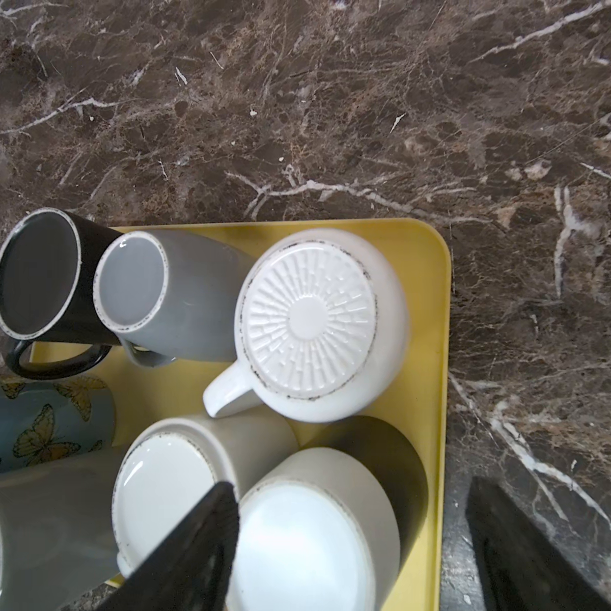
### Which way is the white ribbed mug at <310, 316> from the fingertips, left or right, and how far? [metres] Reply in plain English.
With respect to the gripper tips, the lateral displacement of the white ribbed mug at <310, 316> is 0.019 meters left.

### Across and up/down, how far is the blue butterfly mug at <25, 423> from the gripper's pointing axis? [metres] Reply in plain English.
The alignment correction needed for the blue butterfly mug at <25, 423> in the tool frame is 0.224 meters left and 0.088 meters down.

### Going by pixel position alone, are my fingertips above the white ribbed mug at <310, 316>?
No.

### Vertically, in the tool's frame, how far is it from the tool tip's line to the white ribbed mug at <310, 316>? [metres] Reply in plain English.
To bring the jaws onto the white ribbed mug at <310, 316> vertically in the wrist view, the gripper should travel 0.007 meters up.

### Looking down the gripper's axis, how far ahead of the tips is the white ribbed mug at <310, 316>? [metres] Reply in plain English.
To be level with the white ribbed mug at <310, 316>, the gripper must still advance 0.084 meters.

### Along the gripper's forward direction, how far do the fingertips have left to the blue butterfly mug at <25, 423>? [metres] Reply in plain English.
In the pointing direction, the distance still to close between the jaws and the blue butterfly mug at <25, 423> is 0.115 meters.

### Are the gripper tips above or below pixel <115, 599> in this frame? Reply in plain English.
The gripper tips appear above pixel <115, 599> in the frame.

